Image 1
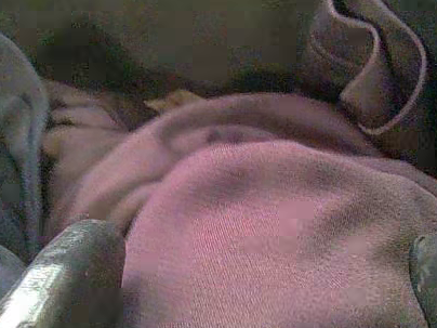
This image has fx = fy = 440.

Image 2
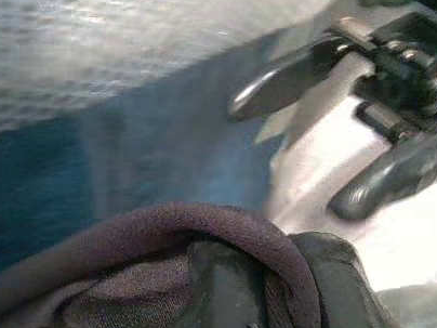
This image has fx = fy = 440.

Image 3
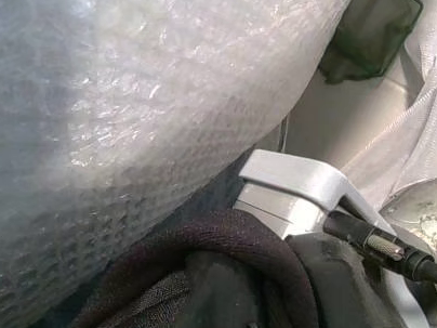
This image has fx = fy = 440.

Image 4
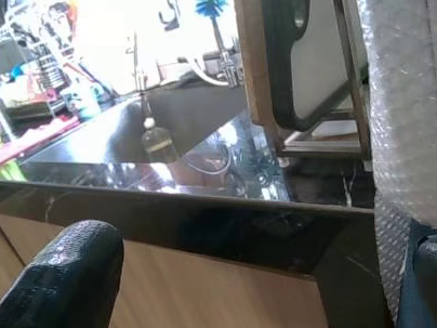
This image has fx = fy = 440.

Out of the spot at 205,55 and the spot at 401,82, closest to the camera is the spot at 401,82.
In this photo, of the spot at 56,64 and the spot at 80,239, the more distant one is the spot at 56,64.
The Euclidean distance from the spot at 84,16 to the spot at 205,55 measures 495 millimeters.
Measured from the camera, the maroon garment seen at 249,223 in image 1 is 100 millimeters away.
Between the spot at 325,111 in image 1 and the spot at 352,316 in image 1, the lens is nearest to the spot at 352,316 in image 1.
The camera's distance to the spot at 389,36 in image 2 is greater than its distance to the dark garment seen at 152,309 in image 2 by 117 millimeters.
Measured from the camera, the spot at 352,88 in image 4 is 422 millimeters away.
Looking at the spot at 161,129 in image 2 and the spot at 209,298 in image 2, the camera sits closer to the spot at 209,298 in image 2.
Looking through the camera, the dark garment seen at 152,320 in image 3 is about 92 millimeters away.
